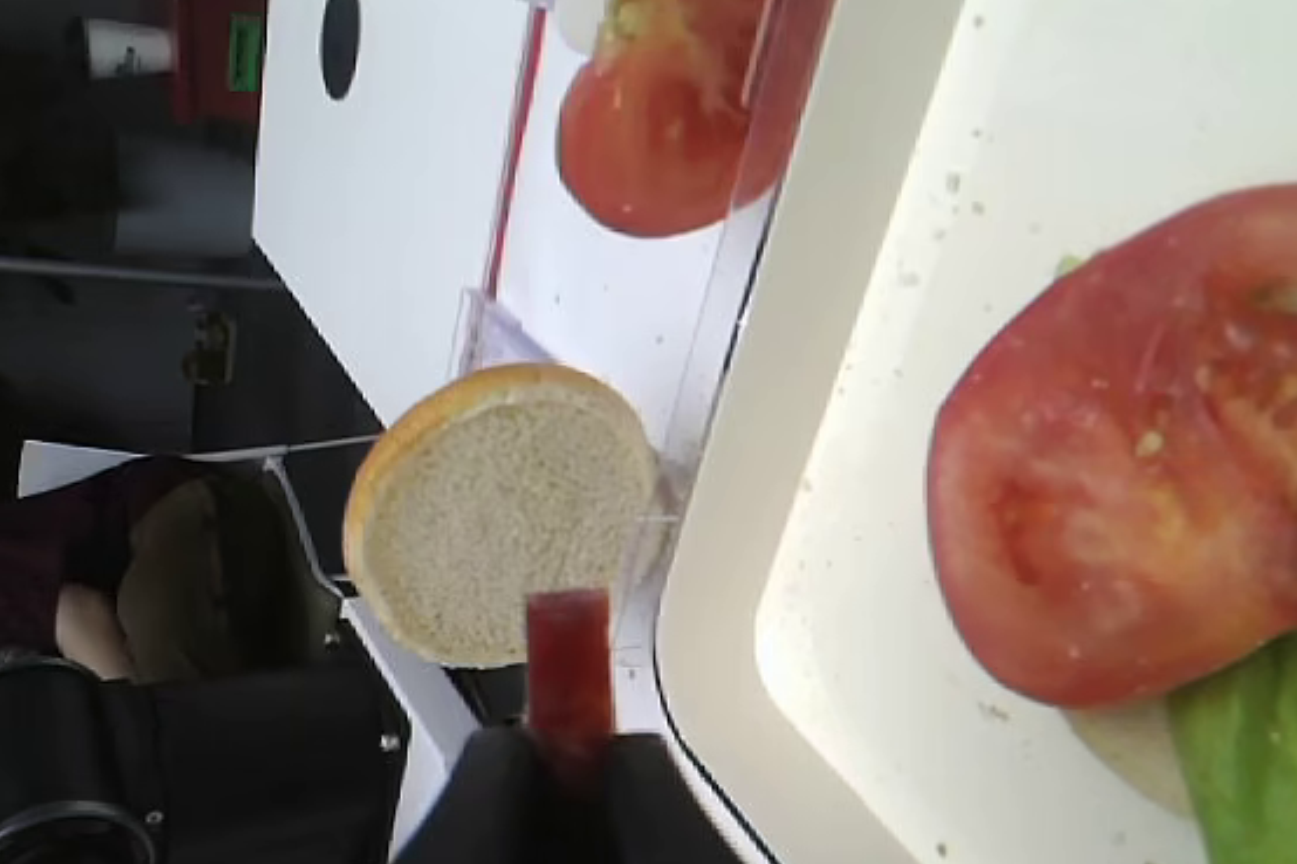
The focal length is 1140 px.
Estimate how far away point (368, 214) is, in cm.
53.9
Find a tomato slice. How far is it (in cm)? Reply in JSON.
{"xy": [1120, 476], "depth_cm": 16.7}
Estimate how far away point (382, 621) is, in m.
0.29
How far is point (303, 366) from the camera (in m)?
3.15
